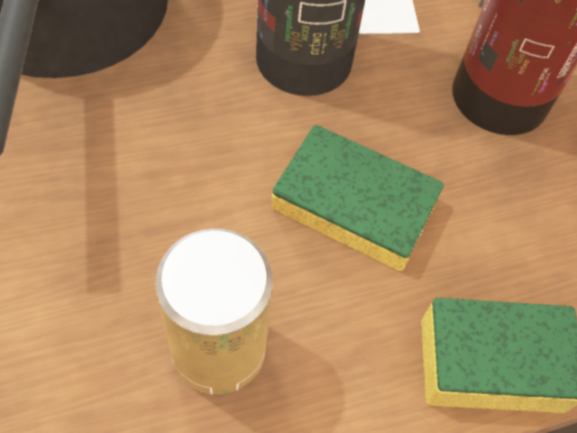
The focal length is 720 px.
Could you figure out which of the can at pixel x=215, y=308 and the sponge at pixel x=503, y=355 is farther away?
the sponge

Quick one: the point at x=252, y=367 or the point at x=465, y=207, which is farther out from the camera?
the point at x=465, y=207

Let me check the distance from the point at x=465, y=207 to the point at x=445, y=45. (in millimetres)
~176 mm

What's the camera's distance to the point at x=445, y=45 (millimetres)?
~671 mm

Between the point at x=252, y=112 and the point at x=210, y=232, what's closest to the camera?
the point at x=210, y=232

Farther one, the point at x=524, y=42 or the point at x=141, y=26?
the point at x=141, y=26

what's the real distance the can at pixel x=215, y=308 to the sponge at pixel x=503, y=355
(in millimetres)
~206 mm

